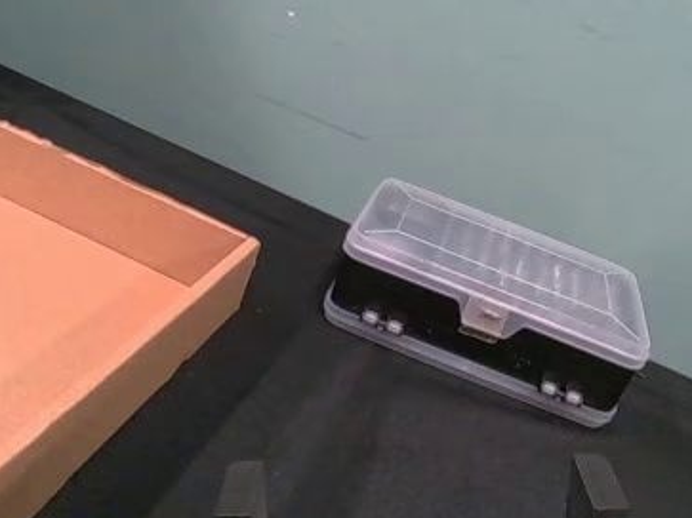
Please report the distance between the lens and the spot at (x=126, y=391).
272 millimeters
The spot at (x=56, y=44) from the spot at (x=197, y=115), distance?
189 millimeters
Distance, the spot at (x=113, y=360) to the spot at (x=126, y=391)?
23 millimeters
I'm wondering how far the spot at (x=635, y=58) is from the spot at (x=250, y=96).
375 millimeters
